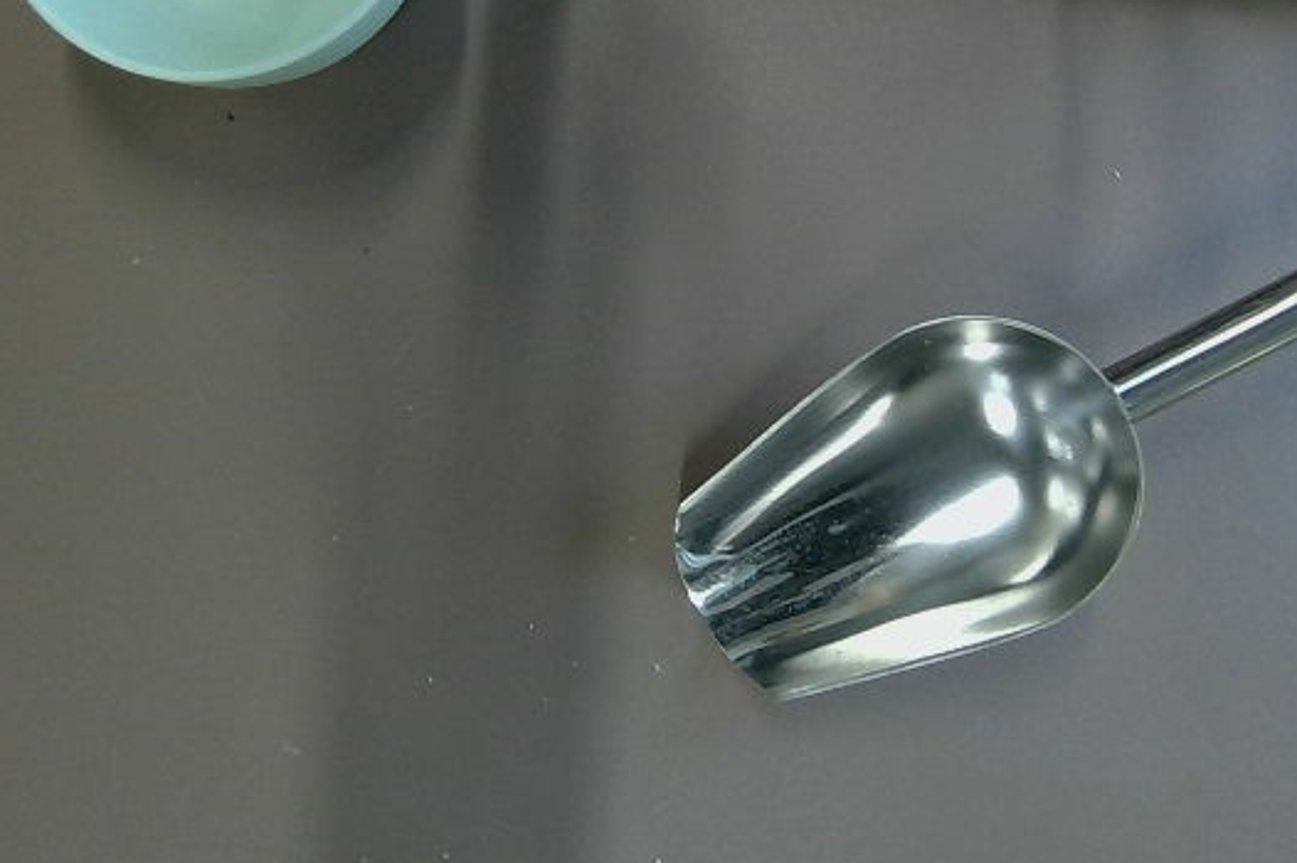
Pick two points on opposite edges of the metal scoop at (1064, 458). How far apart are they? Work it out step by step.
Physical size ≈ 8.0 cm
Opposite edges: (1021, 323), (1103, 579)
Size in pixels = √((1103 - 1021)² + (579 - 323)²) = 269 px
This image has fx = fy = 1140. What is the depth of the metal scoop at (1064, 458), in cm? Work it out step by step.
Distance = focal length · physical size / size in pixels = 1140 · 8.0 / 269 = 33.9 cm
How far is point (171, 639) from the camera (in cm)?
38.0
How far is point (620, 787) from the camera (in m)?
0.376
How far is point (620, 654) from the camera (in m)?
0.378
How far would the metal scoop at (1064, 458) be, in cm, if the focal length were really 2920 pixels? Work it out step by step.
Distance = focal length · physical size / size in pixels = 2920 · 8.0 / 269 = 86.8 cm
